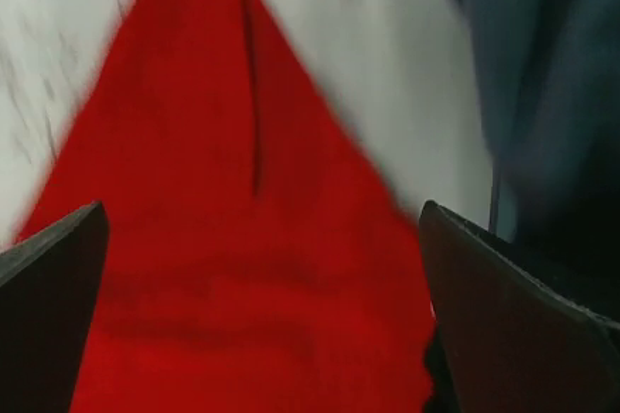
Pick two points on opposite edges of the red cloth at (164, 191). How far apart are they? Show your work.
Real size: about 17.1 cm
Edge pixels: (41, 193), (385, 190)
Size in pixels = sqrt((385 - 41)^2 + (193 - 190)^2) = 344 px
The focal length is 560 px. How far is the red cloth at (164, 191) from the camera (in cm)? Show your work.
Depth = focal length * real size / size in pixels = 560 * 17.1 / 344 = 27.8 cm
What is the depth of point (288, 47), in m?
0.268
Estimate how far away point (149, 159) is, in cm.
27.2
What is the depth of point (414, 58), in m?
0.266
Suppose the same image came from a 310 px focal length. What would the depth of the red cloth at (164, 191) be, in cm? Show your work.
Depth = focal length * real size / size in pixels = 310 * 17.1 / 344 = 15.4 cm
